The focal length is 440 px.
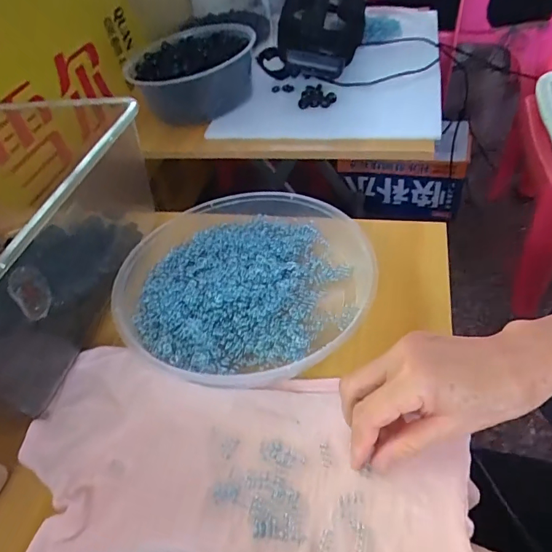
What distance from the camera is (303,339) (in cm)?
37.1

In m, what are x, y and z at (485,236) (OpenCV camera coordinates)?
(0.649, -0.123, 1.371)

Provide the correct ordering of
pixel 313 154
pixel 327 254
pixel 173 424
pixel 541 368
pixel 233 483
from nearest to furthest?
1. pixel 541 368
2. pixel 233 483
3. pixel 173 424
4. pixel 327 254
5. pixel 313 154

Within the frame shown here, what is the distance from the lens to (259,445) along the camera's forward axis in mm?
323

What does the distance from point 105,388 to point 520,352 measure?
0.313 metres

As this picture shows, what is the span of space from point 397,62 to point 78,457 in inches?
29.34

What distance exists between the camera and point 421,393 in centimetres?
26.8

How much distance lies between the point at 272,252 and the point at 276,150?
0.989ft

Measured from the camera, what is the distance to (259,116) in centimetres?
81.9

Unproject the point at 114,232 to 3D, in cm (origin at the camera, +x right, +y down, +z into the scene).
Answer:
(-17.4, -4.7, 47.5)

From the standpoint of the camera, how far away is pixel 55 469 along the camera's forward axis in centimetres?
32.7

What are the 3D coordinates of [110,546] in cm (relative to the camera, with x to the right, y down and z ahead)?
(-10.8, 17.6, 28.8)

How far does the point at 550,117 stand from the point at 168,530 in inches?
40.28

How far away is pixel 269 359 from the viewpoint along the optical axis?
363 millimetres

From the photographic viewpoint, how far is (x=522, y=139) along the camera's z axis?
117.9 centimetres

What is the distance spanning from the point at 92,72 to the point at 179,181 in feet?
1.117

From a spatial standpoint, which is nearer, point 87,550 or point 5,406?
point 87,550

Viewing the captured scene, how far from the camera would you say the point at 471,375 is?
0.879 ft

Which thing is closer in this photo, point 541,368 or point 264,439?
point 541,368

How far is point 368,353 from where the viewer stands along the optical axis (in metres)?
0.516

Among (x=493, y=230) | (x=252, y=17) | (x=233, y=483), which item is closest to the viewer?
(x=233, y=483)

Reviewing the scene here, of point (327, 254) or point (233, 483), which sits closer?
point (233, 483)

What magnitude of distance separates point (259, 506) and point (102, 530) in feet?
0.346
